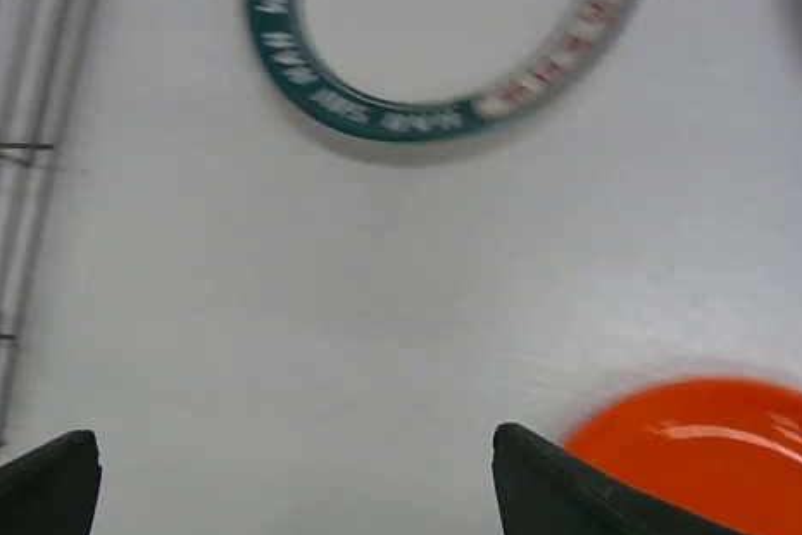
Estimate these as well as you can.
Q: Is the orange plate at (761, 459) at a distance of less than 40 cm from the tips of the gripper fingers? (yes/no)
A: Yes
